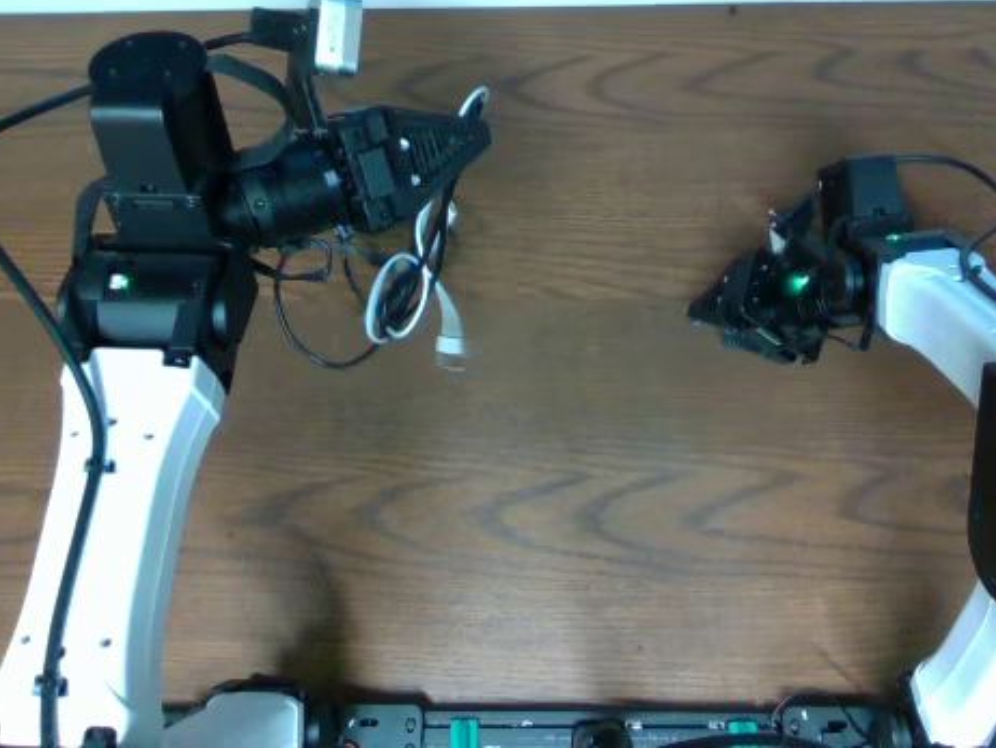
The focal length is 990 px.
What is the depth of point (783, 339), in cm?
84.1
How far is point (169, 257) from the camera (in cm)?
49.4
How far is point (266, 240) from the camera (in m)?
0.553
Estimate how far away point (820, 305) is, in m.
0.791
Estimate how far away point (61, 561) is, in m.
0.425
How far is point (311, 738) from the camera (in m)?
0.701
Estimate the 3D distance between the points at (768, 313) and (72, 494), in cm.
57.9
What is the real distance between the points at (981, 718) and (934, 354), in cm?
23.4
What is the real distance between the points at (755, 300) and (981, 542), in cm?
34.0
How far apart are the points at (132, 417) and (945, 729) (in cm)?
54.3
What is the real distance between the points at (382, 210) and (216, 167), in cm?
9.0
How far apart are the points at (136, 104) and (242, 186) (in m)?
0.088
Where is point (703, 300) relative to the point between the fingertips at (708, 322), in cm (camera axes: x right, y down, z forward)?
-0.9, -1.9, -2.5
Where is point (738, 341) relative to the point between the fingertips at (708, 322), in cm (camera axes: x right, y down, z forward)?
2.5, 1.9, -1.5
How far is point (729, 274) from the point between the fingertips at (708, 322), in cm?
6.8
